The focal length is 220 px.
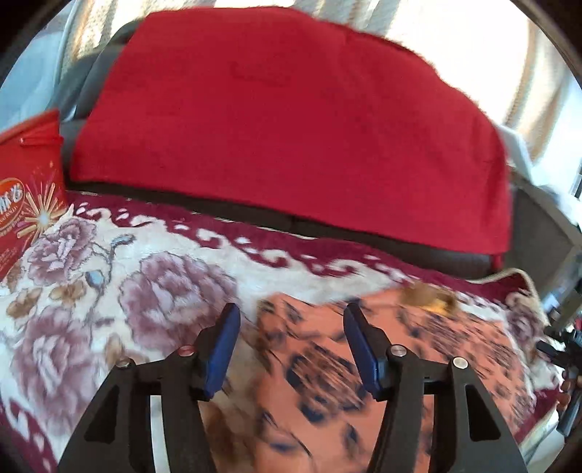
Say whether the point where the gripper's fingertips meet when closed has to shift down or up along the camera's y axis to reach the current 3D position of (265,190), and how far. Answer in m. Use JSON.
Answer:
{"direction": "up", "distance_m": 0.133}

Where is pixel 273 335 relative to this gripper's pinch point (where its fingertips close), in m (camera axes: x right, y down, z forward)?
(-0.014, 0.042, 0.054)

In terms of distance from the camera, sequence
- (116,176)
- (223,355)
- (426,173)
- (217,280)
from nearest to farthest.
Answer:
(223,355)
(217,280)
(116,176)
(426,173)

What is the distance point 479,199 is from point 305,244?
53.4 centimetres

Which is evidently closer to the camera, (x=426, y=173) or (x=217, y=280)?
(x=217, y=280)

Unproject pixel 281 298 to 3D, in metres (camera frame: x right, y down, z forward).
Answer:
(-0.008, 0.050, 0.217)

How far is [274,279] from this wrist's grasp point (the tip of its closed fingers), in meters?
0.155

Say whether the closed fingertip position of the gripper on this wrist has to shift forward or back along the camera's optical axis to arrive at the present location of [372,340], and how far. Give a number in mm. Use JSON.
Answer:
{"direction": "back", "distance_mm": 48}

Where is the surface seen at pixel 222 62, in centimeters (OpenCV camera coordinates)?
(-13.7, -37.4, 31.9)

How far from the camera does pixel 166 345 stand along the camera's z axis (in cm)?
16.9

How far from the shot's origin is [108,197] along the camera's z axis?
0.301m

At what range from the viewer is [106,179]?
31.0 centimetres

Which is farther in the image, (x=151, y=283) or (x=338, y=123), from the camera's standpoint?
(x=338, y=123)

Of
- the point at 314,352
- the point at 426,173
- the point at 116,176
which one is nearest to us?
the point at 314,352

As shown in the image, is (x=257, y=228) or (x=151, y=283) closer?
(x=151, y=283)

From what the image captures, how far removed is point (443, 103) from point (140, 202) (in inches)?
28.39

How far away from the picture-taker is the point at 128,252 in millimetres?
219

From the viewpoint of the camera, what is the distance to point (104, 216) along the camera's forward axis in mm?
261

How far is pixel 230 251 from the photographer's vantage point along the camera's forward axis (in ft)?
0.963

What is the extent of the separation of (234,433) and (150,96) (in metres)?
0.543

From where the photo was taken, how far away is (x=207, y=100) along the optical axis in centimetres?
33.0

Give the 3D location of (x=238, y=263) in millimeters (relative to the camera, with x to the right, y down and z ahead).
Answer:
(-67, 21, 282)

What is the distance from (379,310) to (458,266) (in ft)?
1.345

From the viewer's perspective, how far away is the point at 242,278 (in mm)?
267

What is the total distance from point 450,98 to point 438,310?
0.553 metres

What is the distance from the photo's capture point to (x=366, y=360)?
78mm

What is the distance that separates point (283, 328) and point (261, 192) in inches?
9.82
